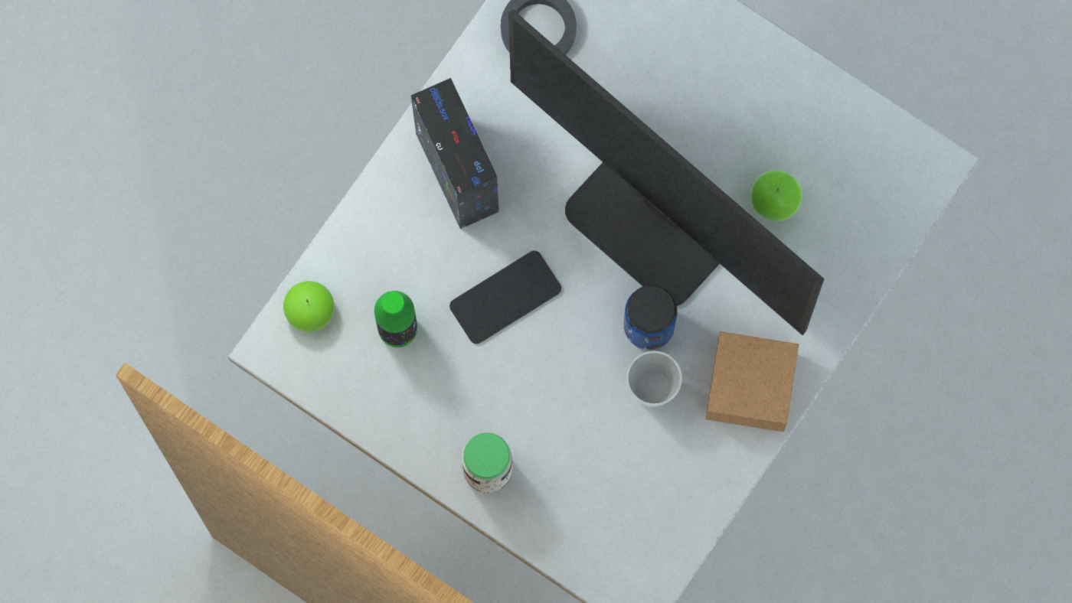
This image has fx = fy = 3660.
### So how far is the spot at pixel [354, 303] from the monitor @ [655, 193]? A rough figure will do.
0.5 m

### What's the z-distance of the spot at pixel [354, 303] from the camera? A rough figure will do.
5.1 m

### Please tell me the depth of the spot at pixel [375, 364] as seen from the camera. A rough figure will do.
5.1 m

